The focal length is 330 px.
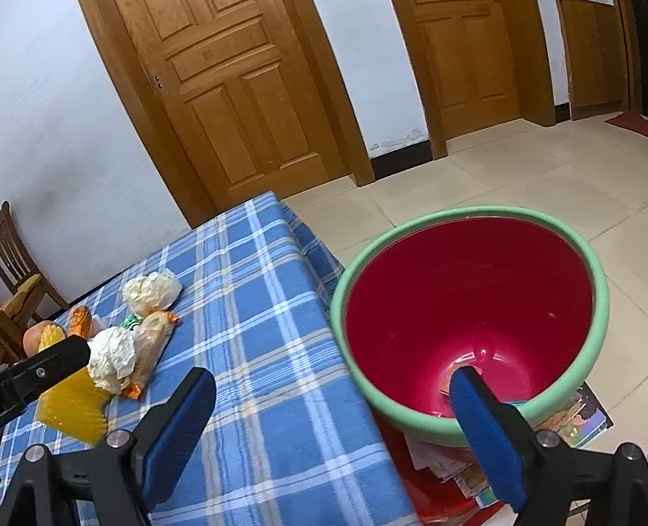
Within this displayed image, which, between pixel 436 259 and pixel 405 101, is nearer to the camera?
pixel 436 259

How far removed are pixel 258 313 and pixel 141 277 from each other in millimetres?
164

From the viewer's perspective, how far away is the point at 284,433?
192mm

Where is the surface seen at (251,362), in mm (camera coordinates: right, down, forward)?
(-57, 78, 250)

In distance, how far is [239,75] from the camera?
58.38 inches

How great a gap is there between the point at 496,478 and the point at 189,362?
27.0 cm

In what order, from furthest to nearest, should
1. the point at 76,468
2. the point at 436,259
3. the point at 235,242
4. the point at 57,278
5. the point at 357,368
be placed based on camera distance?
1. the point at 57,278
2. the point at 235,242
3. the point at 436,259
4. the point at 357,368
5. the point at 76,468

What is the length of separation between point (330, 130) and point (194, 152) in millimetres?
752

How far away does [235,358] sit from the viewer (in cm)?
25.9

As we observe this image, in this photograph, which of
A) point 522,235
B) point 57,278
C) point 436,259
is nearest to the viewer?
point 522,235

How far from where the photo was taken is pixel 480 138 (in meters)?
1.760

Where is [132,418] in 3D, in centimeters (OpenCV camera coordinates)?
(-17.5, 13.8, 24.0)

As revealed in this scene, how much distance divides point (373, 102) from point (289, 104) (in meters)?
0.445

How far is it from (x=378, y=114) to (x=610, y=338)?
4.518ft

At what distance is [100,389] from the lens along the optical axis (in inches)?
9.93

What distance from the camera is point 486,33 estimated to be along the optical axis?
4.961 ft

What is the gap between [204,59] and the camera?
1397mm

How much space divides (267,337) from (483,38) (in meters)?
2.178

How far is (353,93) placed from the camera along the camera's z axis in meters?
1.437

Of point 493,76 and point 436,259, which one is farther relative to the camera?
point 493,76

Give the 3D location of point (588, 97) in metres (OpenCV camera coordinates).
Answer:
(1.834, -1.201, 1.570)

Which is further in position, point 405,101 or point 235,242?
point 405,101

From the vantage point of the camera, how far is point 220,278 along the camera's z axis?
360 mm
